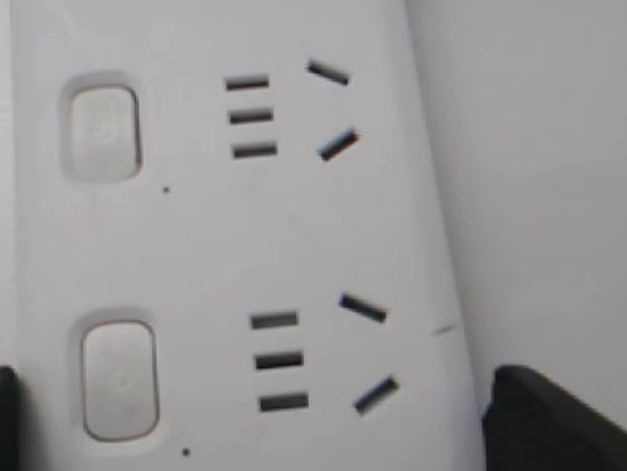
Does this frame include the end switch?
yes
